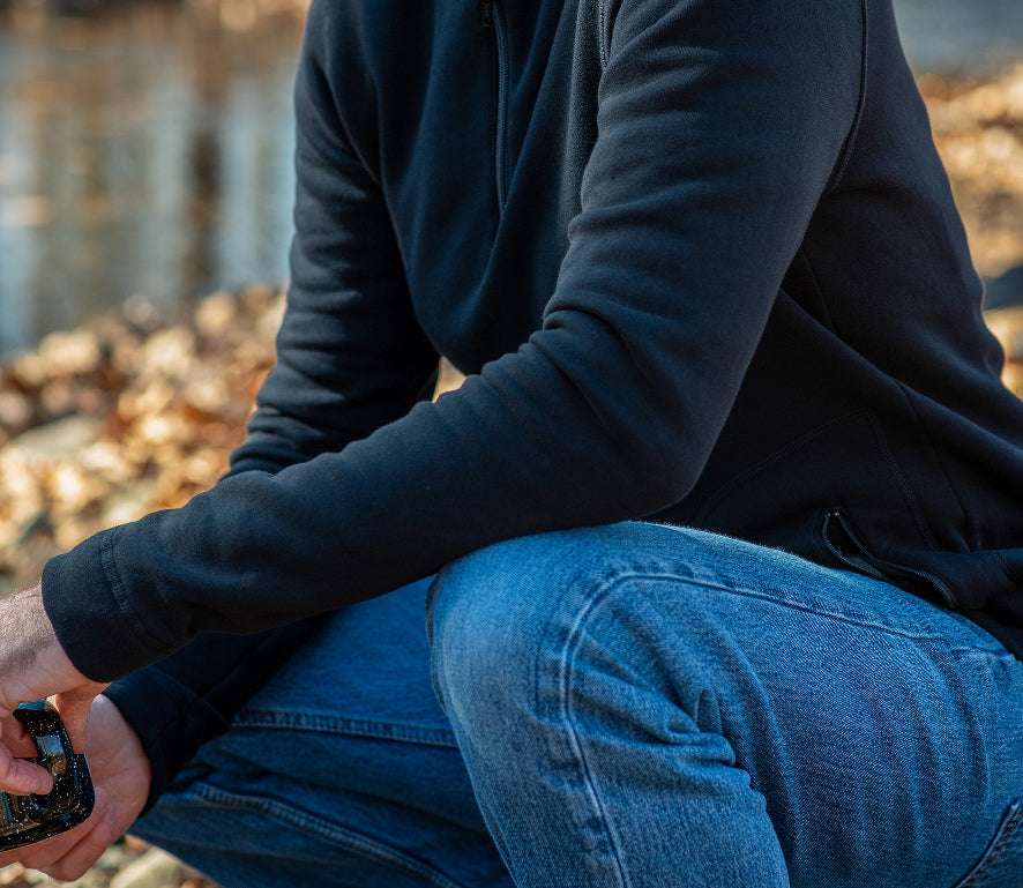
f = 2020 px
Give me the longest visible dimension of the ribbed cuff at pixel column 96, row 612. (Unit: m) 0.10 m
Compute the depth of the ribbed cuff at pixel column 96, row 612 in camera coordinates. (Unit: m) 1.42 m
